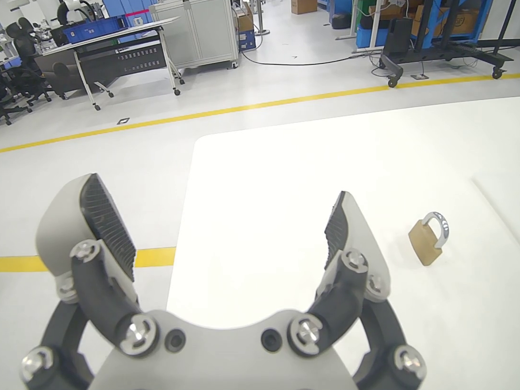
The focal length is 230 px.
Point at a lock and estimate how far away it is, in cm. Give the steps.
Position in the image: (429, 242)
Endpoints: (416, 223), (441, 249)
Span in the image = √((441 - 416)² + (249 - 223)²) = 36 px
Actual span ≈ 3.9 cm
Depth = focal length · actual span / span in the image = 230 · 3.9 / 36 = 24.9 cm
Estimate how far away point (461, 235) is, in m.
0.274
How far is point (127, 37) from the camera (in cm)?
257.8
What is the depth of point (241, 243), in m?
0.321
